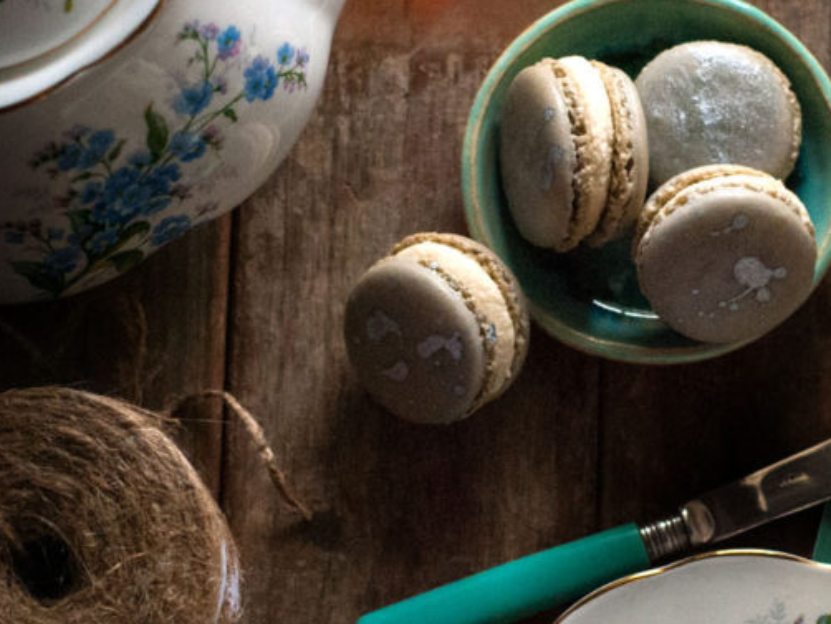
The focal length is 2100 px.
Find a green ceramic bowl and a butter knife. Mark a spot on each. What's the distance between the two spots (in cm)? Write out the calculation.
Green ceramic bowl: at (629, 43), depth ~ 50.2 cm
Butter knife: at (706, 512), depth ~ 49.3 cm
Difference in the image plane ~ 11.3 cm
Depth difference = 50.2 - 49.3 = 0.9 cm
Straight-line distance = sqrt(difference in the image plane**2 + depth difference**2) = sqrt(11.3**2 + 0.9**2) = 11.3 cm
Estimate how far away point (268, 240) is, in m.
0.508
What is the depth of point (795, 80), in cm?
49.6
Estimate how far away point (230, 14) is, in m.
0.409
